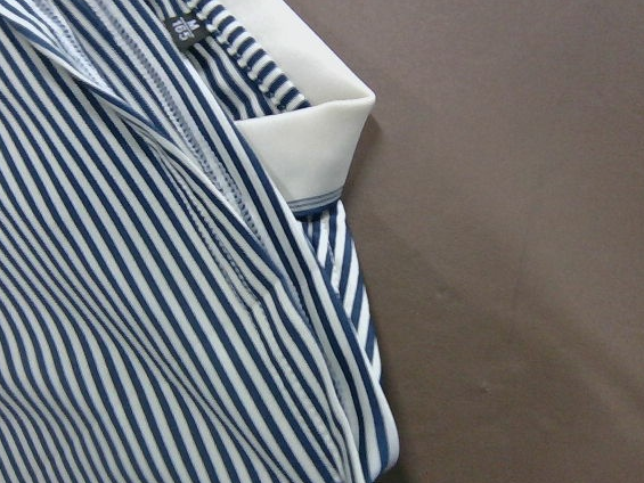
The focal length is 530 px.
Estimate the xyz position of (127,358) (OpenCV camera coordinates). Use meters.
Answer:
(-0.074, 0.045, 0.200)

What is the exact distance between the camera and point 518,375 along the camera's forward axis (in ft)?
0.630

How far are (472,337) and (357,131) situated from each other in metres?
0.088

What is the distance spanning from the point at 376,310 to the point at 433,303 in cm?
2.1

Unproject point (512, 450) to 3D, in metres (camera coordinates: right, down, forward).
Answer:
(0.067, 0.074, 0.190)

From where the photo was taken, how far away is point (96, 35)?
0.222m

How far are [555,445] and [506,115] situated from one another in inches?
4.75

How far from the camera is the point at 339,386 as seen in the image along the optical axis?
18.4 cm

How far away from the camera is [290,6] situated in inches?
8.66

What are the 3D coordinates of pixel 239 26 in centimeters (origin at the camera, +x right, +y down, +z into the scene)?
(-3.3, -8.7, 21.2)

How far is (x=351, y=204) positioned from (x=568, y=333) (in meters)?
0.091

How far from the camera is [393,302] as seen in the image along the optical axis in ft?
0.662

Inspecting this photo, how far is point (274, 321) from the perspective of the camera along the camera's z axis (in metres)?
0.190

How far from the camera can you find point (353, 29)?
8.42 inches

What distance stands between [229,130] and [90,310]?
0.089m

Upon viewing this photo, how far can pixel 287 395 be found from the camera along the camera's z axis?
0.607ft

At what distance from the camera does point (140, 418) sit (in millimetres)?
194

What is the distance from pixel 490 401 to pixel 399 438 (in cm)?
3.6
